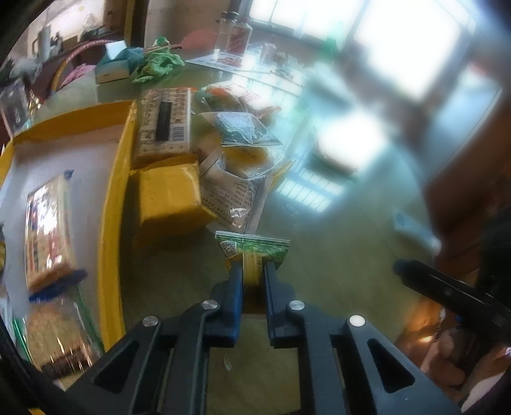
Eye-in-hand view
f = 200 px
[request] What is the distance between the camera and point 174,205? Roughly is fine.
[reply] 13 cm.
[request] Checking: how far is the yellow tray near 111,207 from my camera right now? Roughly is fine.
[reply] 11 cm.
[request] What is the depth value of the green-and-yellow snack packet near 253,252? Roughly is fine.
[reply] 12 cm.
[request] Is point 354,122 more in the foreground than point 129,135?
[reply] Nope.
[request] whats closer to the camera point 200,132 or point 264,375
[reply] Point 264,375.
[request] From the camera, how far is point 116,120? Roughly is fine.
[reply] 18 cm.
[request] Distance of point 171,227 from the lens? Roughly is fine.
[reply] 14 cm.
